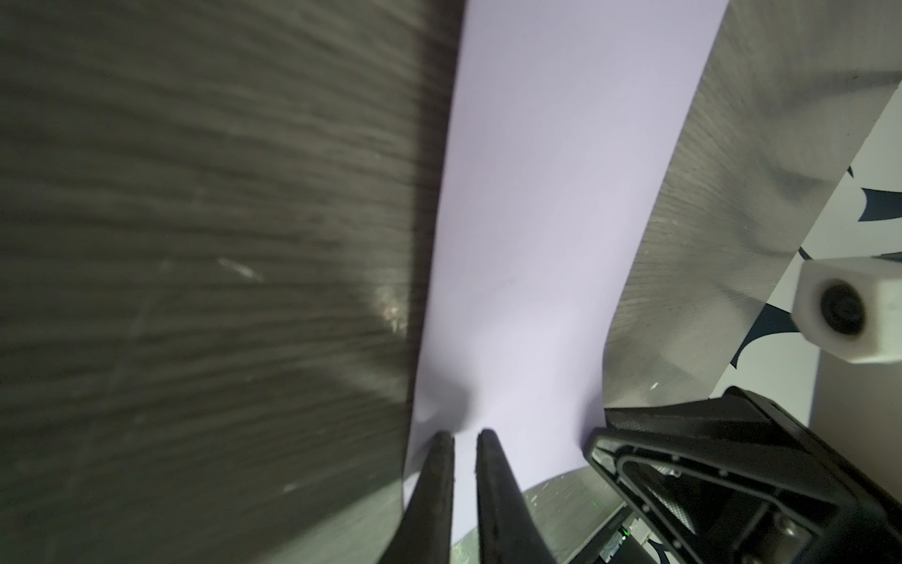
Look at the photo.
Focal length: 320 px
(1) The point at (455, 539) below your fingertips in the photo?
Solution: yes
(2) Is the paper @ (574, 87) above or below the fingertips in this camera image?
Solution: above
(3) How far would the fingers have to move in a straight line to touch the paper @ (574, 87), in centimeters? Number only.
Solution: 9.4
